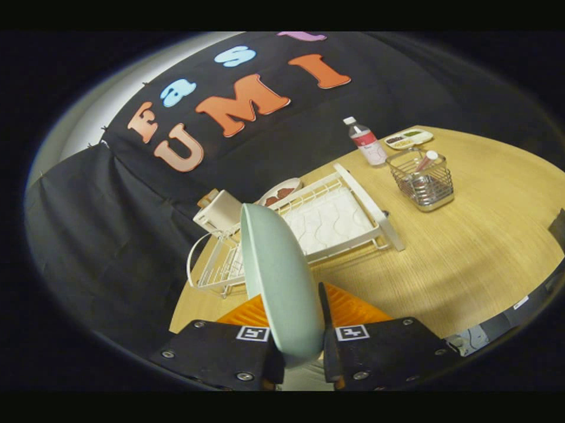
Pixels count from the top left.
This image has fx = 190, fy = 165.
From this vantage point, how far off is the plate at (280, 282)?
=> 8.4 cm.
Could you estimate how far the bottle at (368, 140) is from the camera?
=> Maybe 43.2 cm.
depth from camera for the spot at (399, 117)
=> Somewhere near 60.4 cm.
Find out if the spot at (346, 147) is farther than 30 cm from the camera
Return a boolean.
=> true
